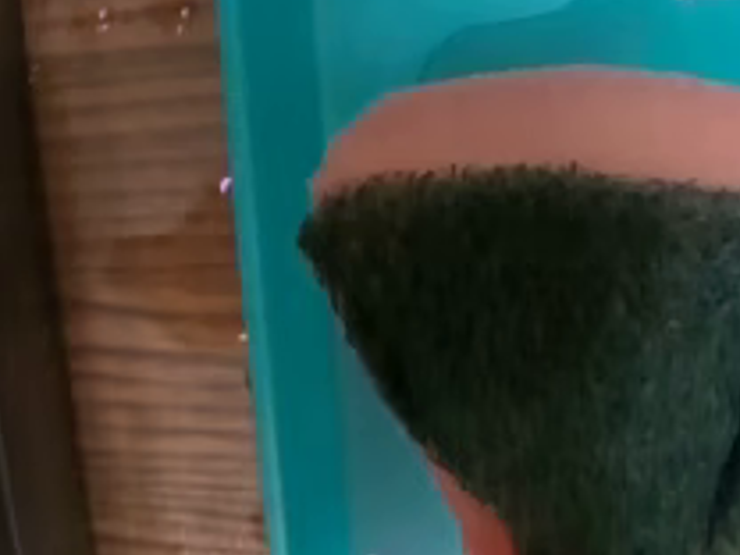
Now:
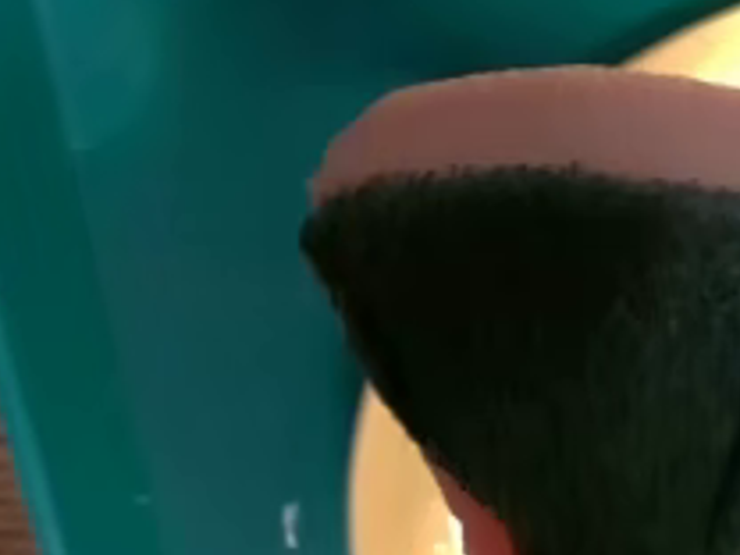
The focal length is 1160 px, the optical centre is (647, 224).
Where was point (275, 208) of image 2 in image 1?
hidden
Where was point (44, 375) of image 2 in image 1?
[284, 382]
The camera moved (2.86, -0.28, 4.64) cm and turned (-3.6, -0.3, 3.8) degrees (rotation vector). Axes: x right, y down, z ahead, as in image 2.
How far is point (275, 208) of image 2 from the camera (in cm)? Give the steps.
Same point in image 1: hidden, so can't triangulate
Depth: about 18.8 cm
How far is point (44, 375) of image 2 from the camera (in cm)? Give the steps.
Same point in image 1: (284, 382)
Lens distortion: small
With the camera's turn undone = (284, 382) rotated by (3.6, 0.3, -3.8) degrees = (302, 331)
Disparity in x = 302 - 44 = 258 px
Pixels from centre = 302 - 647 = -345 px
Depth = (focal length * move right - pixels from centre * move ahead) / disparity = (1160 * 2.86 - (-345) * 4.64) / 258 = (3317.6 - (-1600.8)) / 258 = 4918.4 / 258 = 19.1 cm
